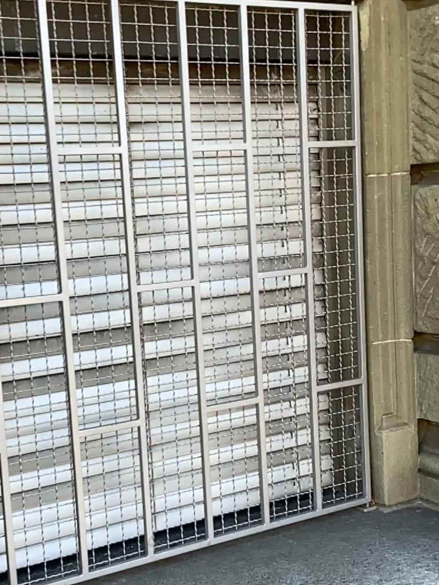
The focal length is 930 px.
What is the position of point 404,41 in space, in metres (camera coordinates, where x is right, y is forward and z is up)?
(0.54, 2.76, 0.74)

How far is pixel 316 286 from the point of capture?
9.54 ft

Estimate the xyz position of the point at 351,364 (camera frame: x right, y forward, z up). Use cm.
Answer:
(42, 299, -23)

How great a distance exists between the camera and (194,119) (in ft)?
8.76

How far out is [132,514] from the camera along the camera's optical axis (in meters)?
2.51

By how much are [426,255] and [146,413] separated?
37.2 inches

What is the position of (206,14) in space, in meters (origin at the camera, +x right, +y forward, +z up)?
(-0.03, 2.59, 0.77)

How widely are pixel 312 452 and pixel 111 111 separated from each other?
4.07ft

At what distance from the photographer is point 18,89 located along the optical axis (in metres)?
2.37

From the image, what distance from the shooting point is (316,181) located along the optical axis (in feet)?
9.38

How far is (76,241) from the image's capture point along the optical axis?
2.50 m

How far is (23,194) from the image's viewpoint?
2403 millimetres

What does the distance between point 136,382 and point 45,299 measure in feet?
1.16

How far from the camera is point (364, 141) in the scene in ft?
9.29

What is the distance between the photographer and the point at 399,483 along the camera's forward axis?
2.89 metres
